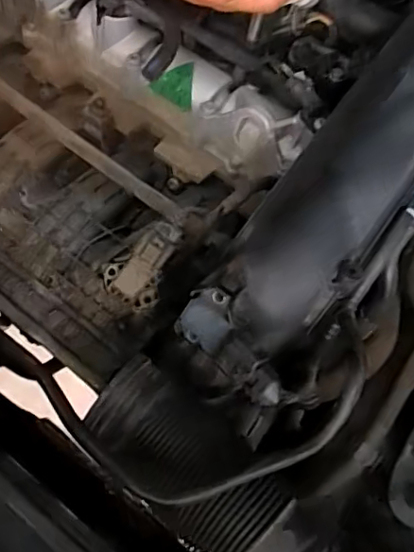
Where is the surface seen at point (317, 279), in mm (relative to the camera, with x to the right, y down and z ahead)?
(71, 1, 368)

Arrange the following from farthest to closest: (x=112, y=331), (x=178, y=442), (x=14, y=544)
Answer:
(x=112, y=331) > (x=178, y=442) > (x=14, y=544)

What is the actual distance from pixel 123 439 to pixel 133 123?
0.285 metres

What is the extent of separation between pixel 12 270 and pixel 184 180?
0.563 feet

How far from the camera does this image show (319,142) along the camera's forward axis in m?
0.391

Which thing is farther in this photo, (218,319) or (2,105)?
(2,105)

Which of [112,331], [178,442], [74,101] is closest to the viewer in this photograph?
[178,442]

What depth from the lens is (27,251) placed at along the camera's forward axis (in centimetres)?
47.3

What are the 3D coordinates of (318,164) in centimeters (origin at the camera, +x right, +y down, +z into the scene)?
(7.7, -7.7, 38.5)

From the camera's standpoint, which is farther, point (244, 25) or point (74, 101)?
point (74, 101)

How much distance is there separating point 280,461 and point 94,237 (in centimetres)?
23.1

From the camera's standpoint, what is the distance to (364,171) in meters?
0.365

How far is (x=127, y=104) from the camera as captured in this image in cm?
50.8

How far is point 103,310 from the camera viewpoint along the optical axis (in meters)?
0.462

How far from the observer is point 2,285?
473 mm

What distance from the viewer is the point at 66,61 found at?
1.677 ft

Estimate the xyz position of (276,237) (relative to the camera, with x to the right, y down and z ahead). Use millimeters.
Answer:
(46, -26, 371)

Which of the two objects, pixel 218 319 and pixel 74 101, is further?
pixel 74 101

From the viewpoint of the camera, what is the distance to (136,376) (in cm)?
39.1

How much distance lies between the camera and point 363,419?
1.536 feet

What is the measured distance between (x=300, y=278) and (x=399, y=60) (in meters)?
0.175

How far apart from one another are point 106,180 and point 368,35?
10.03 inches

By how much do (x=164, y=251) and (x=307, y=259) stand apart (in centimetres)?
11.3
